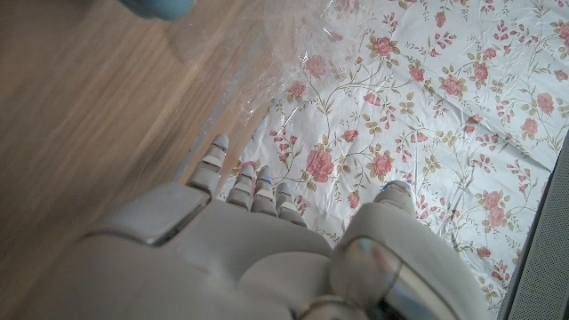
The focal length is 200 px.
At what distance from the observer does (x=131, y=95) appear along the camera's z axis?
128 mm

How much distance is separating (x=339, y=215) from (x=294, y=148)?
8.44 inches

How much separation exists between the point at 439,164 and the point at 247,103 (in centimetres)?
58.8

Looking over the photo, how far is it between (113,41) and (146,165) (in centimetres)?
10.3

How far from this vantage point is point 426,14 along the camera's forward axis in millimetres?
618

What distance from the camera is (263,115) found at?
0.522m

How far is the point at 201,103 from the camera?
210 mm

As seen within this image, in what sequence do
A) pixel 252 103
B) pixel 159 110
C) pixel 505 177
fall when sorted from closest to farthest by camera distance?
pixel 159 110, pixel 252 103, pixel 505 177

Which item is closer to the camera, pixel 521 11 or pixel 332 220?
pixel 332 220

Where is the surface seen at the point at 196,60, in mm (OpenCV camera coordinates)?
(-79, -84, 168)

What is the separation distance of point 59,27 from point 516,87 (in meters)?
0.998

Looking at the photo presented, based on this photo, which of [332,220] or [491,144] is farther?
[491,144]

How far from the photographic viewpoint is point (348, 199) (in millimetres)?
558

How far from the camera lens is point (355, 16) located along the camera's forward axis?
60.4cm

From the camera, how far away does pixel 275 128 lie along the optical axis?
55.9cm

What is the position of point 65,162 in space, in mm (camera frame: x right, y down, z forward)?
(-124, -2, 110)

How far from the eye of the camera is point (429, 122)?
0.609 meters
